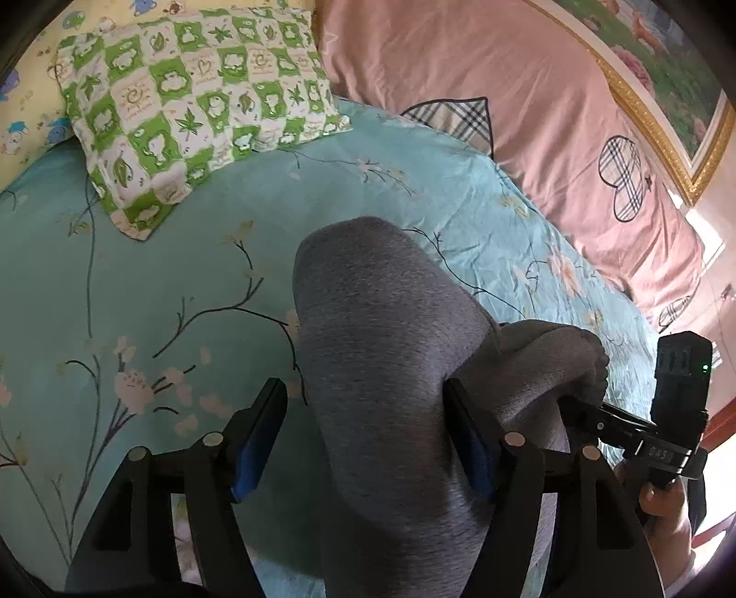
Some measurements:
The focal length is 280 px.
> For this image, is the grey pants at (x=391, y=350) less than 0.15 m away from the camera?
Yes.
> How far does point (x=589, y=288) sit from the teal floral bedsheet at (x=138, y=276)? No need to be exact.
Approx. 0.68 m.
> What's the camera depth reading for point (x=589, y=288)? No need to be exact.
Approx. 0.45 m.
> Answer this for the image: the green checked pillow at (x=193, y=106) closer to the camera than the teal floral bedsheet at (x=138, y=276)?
No.
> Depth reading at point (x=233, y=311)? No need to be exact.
Approx. 0.17 m.
